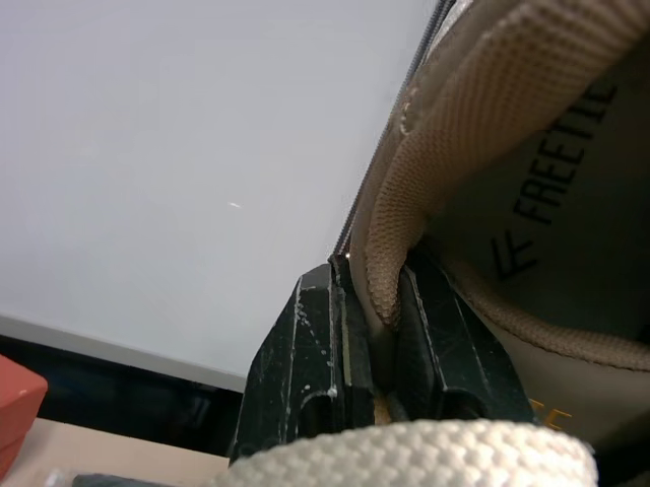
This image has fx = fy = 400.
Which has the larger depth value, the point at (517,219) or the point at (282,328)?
The point at (517,219).
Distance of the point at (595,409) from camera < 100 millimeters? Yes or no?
Yes.
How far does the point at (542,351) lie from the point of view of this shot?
74 millimeters.
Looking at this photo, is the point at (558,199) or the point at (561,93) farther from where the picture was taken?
The point at (558,199).
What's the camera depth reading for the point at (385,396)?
71 millimeters.
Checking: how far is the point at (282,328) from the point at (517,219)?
58 millimeters.
